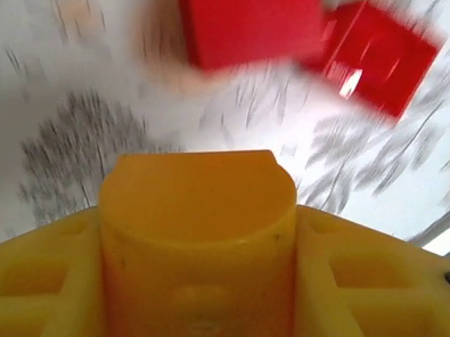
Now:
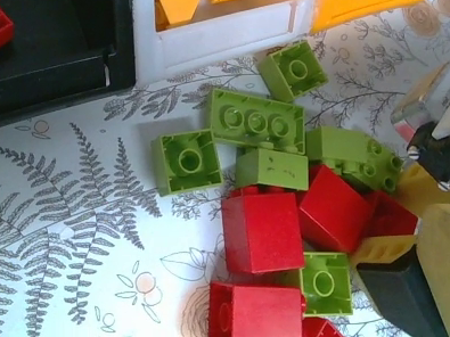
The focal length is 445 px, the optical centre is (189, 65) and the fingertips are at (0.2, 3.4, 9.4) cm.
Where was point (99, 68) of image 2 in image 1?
out of view
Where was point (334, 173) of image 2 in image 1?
out of view
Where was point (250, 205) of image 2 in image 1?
out of view
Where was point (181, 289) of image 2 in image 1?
[132, 3]
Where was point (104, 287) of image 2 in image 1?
[11, 20]
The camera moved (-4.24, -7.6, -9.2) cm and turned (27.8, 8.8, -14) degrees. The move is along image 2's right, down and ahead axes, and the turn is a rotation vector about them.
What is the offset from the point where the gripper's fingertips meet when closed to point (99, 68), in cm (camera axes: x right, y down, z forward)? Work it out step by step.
Same point in image 1: out of view, so can't triangulate
Depth: about 22.3 cm
Right of the camera = (x - centre x) * depth / focal length = (99 - 189) * 22.3 / 445 = -4.5 cm
Down from the camera = (y - centre y) * depth / focal length = (68 - 65) * 22.3 / 445 = 0.2 cm
From the fingertips = (right, down, depth) - fingertips = (-4.5, 0.2, 22.3) - (0.2, 3.4, 9.4) = (-4.7, -3.2, 12.9) cm
If I closed now, would that point be between the fingertips? no
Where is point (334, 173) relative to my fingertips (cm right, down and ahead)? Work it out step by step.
Same point in image 1: out of view, so can't triangulate
Depth: about 25.7 cm
Right of the camera = (x - centre x) * depth / focal length = (334 - 189) * 25.7 / 445 = 8.4 cm
Down from the camera = (y - centre y) * depth / focal length = (173 - 65) * 25.7 / 445 = 6.2 cm
From the fingertips = (right, down, depth) - fingertips = (8.4, 6.2, 25.7) - (0.2, 3.4, 9.4) = (8.2, 2.8, 16.3) cm
If I closed now, would that point be between the fingertips? no
